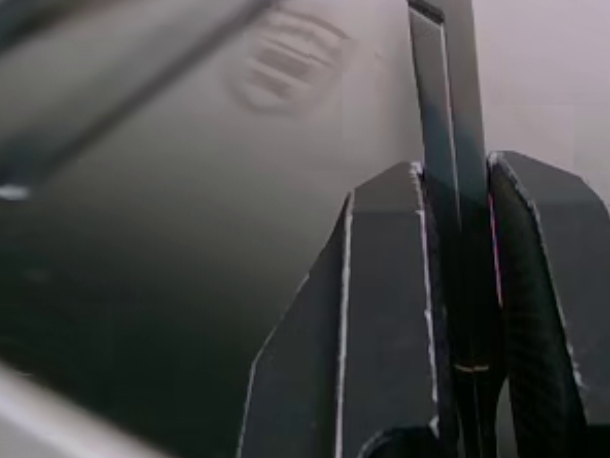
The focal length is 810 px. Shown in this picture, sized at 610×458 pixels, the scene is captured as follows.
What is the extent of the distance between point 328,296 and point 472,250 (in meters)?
0.022

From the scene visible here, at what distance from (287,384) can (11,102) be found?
0.115 m

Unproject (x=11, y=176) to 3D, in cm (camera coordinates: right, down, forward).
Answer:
(-5.3, -1.0, 14.9)

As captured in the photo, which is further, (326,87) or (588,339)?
(326,87)

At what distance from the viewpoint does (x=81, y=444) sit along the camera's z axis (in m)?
0.128

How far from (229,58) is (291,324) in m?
0.102

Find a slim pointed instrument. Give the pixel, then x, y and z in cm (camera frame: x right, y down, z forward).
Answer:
(431, 13), at (1.5, -2.6, 9.4)

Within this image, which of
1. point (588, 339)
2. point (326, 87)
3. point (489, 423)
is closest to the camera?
point (588, 339)

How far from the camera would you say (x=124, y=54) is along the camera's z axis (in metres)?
0.162

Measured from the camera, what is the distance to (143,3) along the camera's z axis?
6.60 inches

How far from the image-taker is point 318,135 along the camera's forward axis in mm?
151

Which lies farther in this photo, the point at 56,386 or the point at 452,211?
the point at 56,386

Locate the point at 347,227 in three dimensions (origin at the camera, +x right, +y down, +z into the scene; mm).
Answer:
(4, 0, 77)

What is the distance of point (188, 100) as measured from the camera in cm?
15.7

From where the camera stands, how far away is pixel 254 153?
0.150 meters

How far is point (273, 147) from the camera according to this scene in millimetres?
150

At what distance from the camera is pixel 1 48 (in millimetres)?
164
